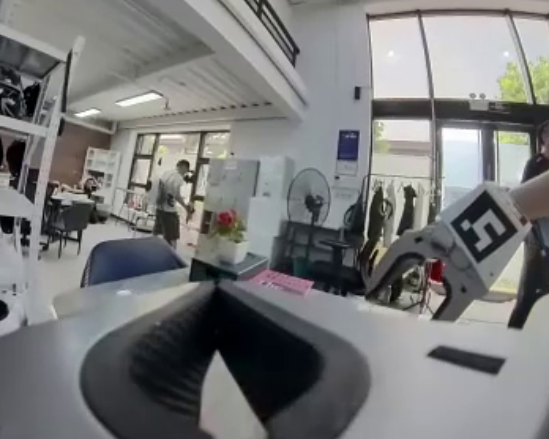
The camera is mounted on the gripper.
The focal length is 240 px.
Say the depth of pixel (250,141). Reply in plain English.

About 3.89 m.

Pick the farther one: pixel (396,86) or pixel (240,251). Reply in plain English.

That's pixel (396,86).

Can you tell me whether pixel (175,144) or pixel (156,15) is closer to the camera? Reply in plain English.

Pixel (156,15), by the look of it.

